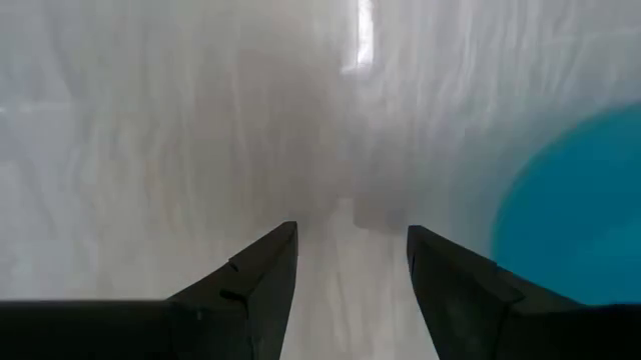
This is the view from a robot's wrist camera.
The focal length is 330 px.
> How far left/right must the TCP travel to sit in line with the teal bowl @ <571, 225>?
7.8 cm right, roughly.
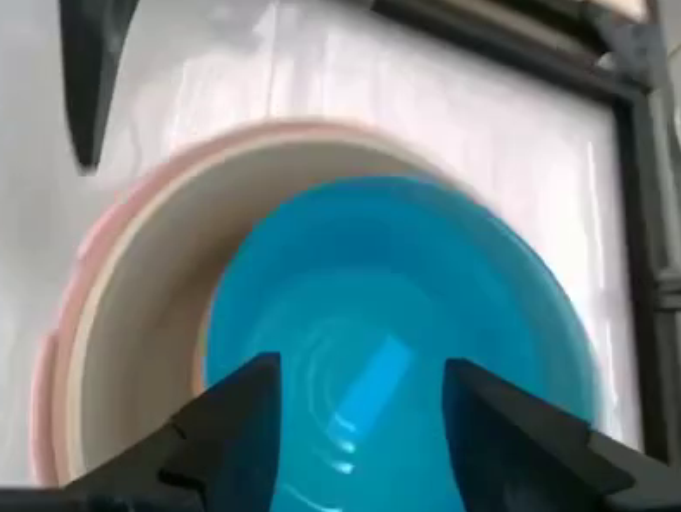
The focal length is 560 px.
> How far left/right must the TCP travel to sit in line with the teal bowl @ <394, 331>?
2.3 cm right, roughly.
